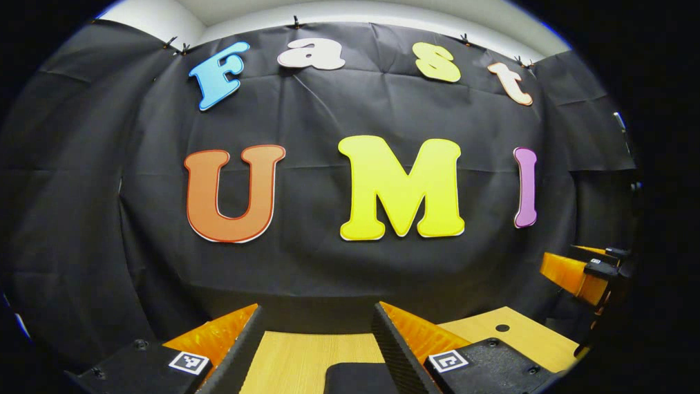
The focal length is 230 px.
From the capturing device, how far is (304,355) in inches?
14.17

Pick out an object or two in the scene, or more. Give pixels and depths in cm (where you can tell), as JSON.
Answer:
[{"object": "wooden table", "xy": [296, 380], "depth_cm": 26.7}, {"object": "jeans", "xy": [361, 390]}]

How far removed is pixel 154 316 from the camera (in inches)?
13.99

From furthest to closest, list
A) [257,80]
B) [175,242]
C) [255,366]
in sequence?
[257,80]
[175,242]
[255,366]

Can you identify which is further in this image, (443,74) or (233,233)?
(443,74)

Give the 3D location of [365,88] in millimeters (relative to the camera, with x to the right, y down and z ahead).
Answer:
(44, -280, 446)

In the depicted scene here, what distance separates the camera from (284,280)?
1.279ft

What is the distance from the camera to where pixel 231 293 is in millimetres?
377

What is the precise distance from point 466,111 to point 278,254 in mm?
579

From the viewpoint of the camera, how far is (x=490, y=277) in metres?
0.442

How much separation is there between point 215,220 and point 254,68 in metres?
0.447

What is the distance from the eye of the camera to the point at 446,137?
0.451m

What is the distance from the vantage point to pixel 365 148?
0.427m

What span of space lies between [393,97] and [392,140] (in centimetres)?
12.6

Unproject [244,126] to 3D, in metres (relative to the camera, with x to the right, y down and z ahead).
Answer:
(-0.221, -0.179, 0.417)

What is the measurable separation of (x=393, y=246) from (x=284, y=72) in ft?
1.695

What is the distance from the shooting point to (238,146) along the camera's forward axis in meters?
0.412
